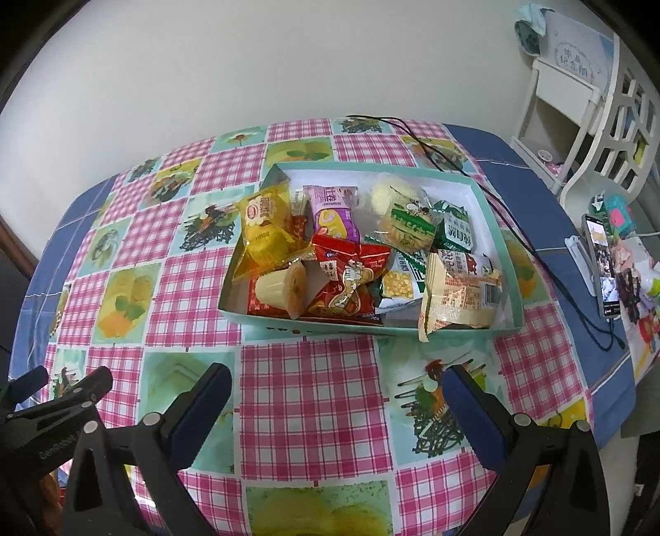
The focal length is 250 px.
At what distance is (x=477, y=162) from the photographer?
14.66 inches

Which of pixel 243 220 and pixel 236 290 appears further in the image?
pixel 236 290

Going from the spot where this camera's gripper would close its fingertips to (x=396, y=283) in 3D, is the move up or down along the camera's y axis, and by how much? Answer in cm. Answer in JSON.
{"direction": "up", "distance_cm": 4.3}

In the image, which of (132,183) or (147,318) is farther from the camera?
(132,183)

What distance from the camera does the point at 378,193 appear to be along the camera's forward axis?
257mm

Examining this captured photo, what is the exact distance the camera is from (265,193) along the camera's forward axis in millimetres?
226

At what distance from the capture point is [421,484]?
0.489ft

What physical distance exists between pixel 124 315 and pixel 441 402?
365 millimetres

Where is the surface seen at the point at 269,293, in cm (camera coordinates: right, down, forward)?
(-5.2, 0.2, 20.0)

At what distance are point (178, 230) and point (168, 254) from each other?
43 millimetres

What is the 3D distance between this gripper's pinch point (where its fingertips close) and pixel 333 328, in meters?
0.074

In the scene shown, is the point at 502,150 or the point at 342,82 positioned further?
the point at 502,150

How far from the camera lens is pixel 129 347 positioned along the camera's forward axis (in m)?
0.216

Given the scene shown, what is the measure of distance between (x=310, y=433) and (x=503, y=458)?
16.0 centimetres

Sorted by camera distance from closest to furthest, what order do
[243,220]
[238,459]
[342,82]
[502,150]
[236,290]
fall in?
[238,459], [243,220], [236,290], [342,82], [502,150]

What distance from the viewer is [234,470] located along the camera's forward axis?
158mm

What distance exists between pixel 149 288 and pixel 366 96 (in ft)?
1.727

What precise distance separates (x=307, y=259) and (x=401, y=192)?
0.125 metres

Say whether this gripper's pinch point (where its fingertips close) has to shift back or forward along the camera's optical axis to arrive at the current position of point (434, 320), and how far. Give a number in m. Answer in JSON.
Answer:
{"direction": "forward", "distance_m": 0.047}

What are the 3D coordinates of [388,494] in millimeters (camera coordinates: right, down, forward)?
(42, 159, 147)

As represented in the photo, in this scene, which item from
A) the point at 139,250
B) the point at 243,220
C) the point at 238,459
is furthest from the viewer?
the point at 139,250

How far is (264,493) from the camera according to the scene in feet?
0.487

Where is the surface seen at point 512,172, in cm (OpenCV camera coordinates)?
(35.5, -23.5, 37.2)

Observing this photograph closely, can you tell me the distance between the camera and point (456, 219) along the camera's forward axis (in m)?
0.252

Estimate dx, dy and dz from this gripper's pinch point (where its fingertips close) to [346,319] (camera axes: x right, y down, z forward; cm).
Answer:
(0.9, -1.2, 8.7)

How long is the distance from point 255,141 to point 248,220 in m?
0.308

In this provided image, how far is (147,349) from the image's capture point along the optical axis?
0.216 meters
